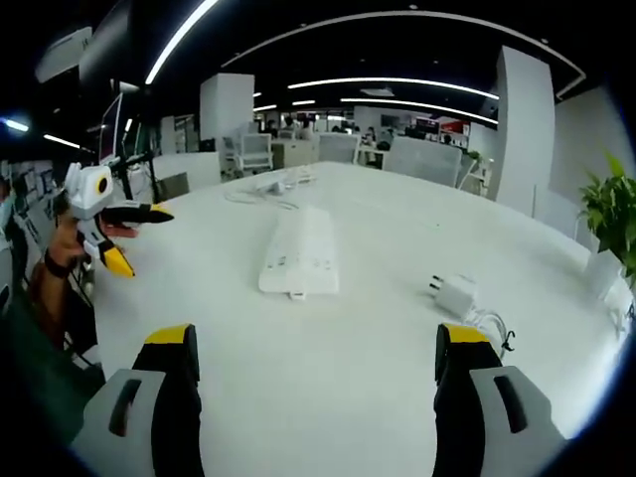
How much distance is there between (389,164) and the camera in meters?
1.20

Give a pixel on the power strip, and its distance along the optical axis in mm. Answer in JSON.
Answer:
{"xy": [300, 252], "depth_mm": 258}

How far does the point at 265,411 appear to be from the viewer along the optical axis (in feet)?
0.38

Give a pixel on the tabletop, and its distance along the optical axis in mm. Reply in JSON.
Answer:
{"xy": [397, 358], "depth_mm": 161}

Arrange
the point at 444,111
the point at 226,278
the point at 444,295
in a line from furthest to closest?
the point at 444,111 → the point at 226,278 → the point at 444,295

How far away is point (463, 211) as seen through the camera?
52.4cm

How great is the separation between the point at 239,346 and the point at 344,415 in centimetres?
11.4

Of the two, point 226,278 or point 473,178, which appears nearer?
point 226,278

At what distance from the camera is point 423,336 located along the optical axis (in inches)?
7.08

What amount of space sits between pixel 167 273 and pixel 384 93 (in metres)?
5.54

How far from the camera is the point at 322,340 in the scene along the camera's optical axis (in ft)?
0.60

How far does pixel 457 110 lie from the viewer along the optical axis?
10.706ft

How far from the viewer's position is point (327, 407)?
122 millimetres

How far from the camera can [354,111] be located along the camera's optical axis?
15.188 ft

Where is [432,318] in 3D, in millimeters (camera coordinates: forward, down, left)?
(199, 93, -131)

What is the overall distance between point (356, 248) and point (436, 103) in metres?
5.15

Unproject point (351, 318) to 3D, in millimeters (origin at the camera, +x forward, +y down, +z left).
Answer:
(208, 86, -36)

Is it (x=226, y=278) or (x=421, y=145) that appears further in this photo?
(x=421, y=145)

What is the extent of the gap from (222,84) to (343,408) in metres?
4.99

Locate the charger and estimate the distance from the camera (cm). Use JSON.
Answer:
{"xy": [457, 295], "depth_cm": 19.0}
